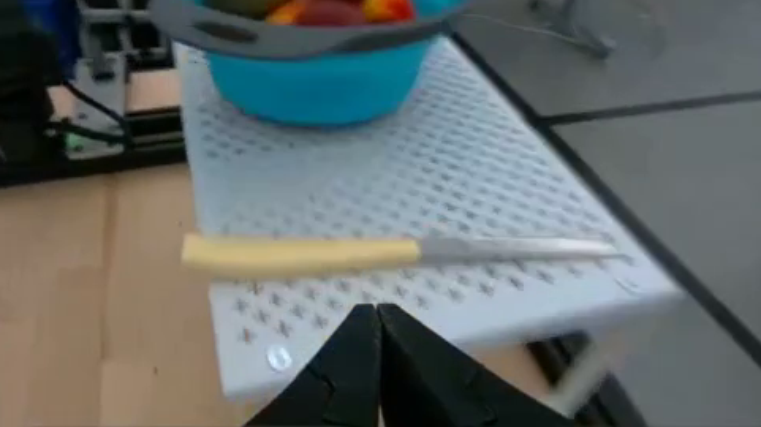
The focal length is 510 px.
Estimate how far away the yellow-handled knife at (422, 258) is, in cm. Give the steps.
Actual size ≈ 18.4 cm
Edges: (181, 257), (563, 260)
Size in the image = √((563 − 181)² + (260 − 257)²) = 382 px
Depth = focal length × actual size / size in the image = 510 × 18.4 / 382 = 24.6 cm
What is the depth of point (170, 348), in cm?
36.3
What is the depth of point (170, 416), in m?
0.330
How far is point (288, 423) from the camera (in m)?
0.059
